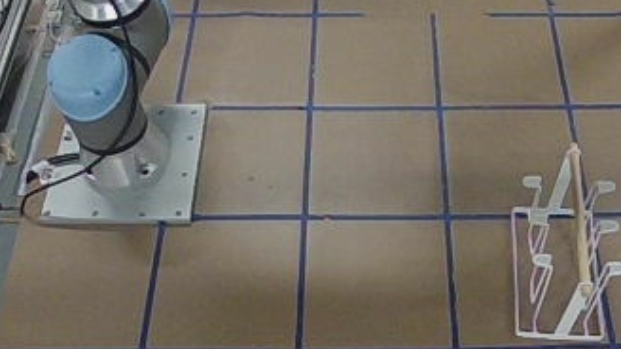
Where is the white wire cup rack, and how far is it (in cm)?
(559, 277), 111.7 cm
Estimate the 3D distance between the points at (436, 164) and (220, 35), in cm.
52.3
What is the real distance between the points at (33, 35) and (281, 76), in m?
1.559
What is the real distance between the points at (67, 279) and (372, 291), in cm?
49.0
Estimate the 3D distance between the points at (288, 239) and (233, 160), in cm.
19.7
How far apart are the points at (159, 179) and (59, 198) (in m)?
0.168
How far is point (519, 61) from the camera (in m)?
1.349
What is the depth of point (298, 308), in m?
1.096
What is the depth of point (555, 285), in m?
1.112
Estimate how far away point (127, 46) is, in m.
1.075
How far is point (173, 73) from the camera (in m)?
1.341
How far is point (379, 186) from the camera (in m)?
1.213
